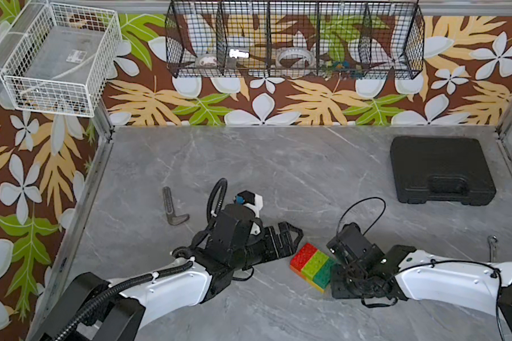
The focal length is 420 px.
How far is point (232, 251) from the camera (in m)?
0.705
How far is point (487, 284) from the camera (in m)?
0.513
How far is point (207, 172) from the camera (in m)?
1.133
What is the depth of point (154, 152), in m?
1.179
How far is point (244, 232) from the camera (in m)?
0.719
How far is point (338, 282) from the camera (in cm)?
82.3
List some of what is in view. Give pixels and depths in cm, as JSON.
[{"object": "grey metal tool", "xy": [173, 219], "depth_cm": 102.6}, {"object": "black plastic tool case", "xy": [462, 173], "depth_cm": 104.8}]
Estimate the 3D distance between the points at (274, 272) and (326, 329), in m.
0.169
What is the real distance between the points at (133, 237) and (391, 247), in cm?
62.4
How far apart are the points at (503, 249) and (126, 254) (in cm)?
89.2
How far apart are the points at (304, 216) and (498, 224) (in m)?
0.482
